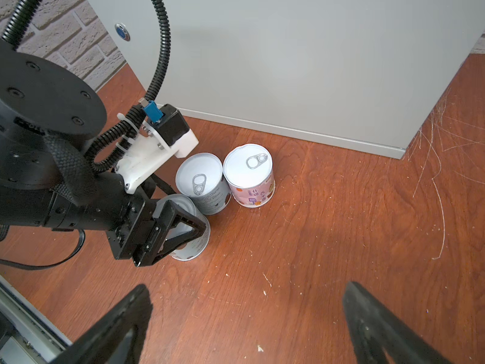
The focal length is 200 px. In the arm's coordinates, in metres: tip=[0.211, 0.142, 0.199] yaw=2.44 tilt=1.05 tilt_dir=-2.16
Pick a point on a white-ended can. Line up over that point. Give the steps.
White-ended can: at (200, 182)
Going straight down, the gripper lands at: (275, 309)
Offset right in the picture ≈ -0.094 m
Offset up in the picture ≈ 0.153 m
Picture right, in the arm's axes = (cos(yaw), sin(yaw)) = (cos(2.44), sin(2.44)) = (-0.764, 0.645)
Picture up, in the arm's axes = (-sin(yaw), cos(yaw)) = (-0.645, -0.764)
Move = offset right * picture right + offset up * picture up = -0.094 * (-0.764, 0.645) + 0.153 * (-0.645, -0.764) = (-0.027, -0.178) m
New position = tip + move = (0.211, 0.142) + (-0.027, -0.178) = (0.184, -0.036) m
Length of the move = sqrt((-0.027)^2 + (-0.178)^2) = 0.180 m
Lined up before moving (within 0.02 m)? 0.180 >= 0.02, so no
